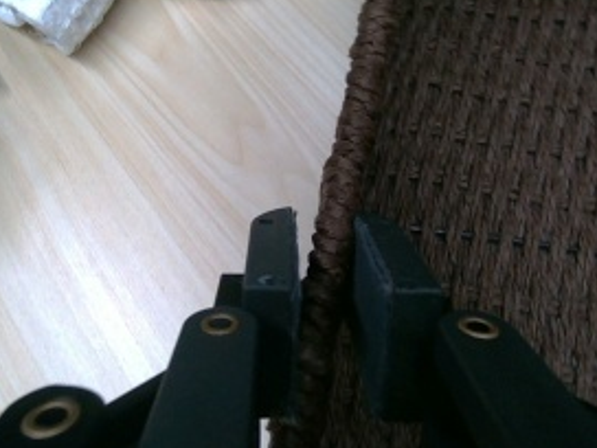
**what is distance of pixel (282, 321) to the camera**
Estimated at 3.2 inches.

**What's the distance between pixel (587, 244) and pixel (391, 262)?**
It's about 6.6 inches.

**Seen from the camera, which is farther off, pixel (207, 139) or pixel (391, 262)?**
Pixel (207, 139) is the farther one.

**What is the distance between the camera and pixel (587, 244)?**
About 8.5 inches from the camera.

**What's the distance to pixel (536, 407) from the camera position?**
The depth is 2.4 inches.

**How much distance separates the camera from pixel (156, 332)?**
Its depth is about 8.4 inches.

**Could you tell me how far apart pixel (3, 341) and pixel (207, 139) really are?**
About 5.3 inches.

**Please compute the straight-line distance between pixel (156, 332) and pixel (282, 321).**
roughly 5.8 inches

